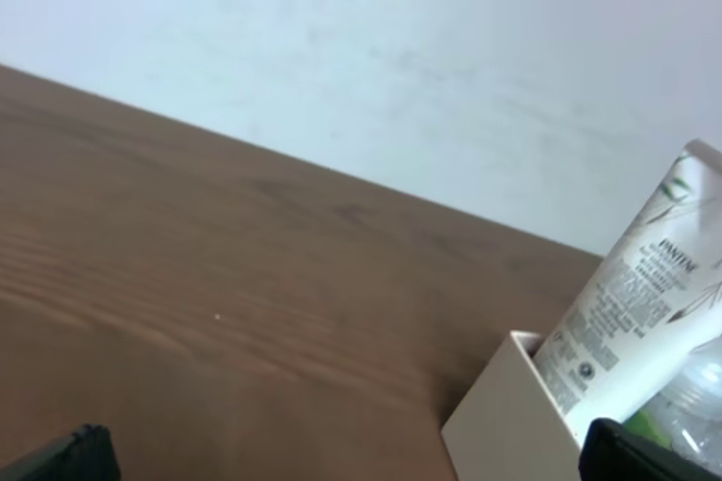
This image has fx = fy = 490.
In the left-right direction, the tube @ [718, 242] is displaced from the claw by 152 mm to the right.
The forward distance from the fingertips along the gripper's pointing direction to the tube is 109 mm.
